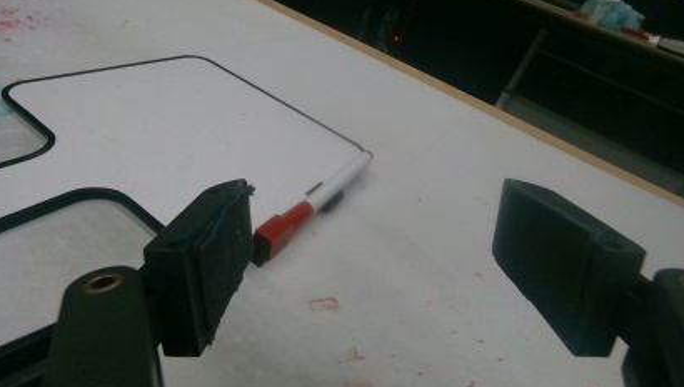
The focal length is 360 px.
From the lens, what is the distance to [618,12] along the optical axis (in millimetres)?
1052

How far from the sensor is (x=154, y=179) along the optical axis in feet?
0.675

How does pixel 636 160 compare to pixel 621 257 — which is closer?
pixel 621 257

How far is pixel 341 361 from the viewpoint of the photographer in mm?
157

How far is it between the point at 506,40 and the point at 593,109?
0.443 metres

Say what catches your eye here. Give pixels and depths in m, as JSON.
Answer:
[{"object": "marker", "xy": [314, 199], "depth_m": 0.218}]

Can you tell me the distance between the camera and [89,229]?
0.174 meters

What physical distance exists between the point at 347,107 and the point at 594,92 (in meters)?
1.450

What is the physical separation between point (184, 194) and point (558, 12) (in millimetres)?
1277

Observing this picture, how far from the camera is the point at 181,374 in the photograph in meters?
0.137

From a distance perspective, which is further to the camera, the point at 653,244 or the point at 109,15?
the point at 109,15

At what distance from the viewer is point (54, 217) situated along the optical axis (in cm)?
17.4

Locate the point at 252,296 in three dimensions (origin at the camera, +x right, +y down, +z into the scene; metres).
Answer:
(-0.042, 0.048, 0.170)

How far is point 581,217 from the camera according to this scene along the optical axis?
7.6 cm

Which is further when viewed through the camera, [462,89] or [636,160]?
[462,89]

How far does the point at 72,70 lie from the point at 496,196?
0.347m

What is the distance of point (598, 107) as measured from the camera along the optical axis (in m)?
1.397

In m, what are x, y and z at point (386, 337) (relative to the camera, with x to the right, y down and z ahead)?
(0.021, 0.068, 0.171)
